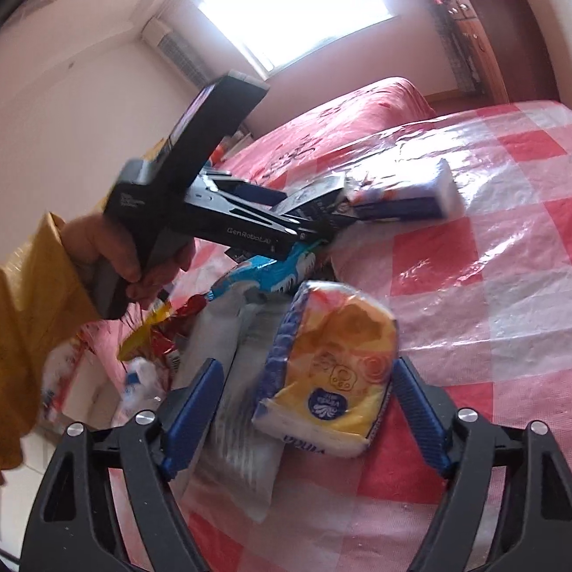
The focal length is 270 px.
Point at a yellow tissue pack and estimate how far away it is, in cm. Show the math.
Pixel: (330, 374)
Endpoints: (270, 349), (388, 386)
Size in the image = √((388 − 270)² + (386 − 349)²) = 124 px
Physical size ≈ 5.7 cm
Distance = focal length × physical size / size in the image = 270 × 5.7 / 124 = 12.4 cm
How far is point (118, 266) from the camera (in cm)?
14.0
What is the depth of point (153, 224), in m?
0.138
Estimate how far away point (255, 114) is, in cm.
239.8
